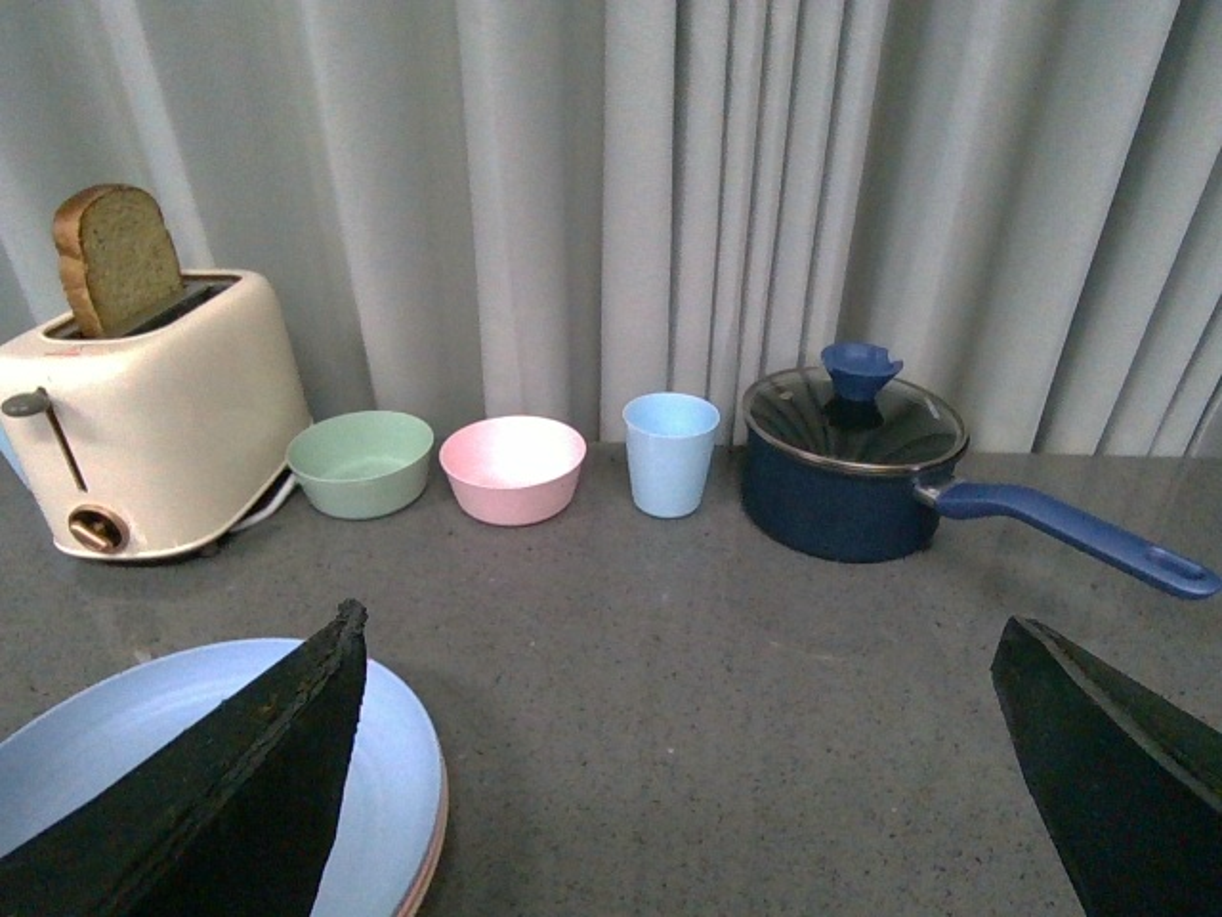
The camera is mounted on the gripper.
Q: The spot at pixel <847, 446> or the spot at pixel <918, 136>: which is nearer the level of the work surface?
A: The spot at pixel <847, 446>
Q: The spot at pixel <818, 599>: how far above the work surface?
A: 0.0 centimeters
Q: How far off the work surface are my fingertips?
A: 27.0 centimeters
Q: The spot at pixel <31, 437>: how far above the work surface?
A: 11.4 centimeters
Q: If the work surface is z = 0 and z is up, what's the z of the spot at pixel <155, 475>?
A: 8.0 centimeters
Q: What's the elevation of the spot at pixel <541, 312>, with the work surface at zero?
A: 13.2 centimeters
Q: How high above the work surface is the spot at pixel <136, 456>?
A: 9.7 centimeters
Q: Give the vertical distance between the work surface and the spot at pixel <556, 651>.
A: 0.0 centimeters
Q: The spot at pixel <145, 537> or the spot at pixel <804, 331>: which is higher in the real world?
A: The spot at pixel <804, 331>
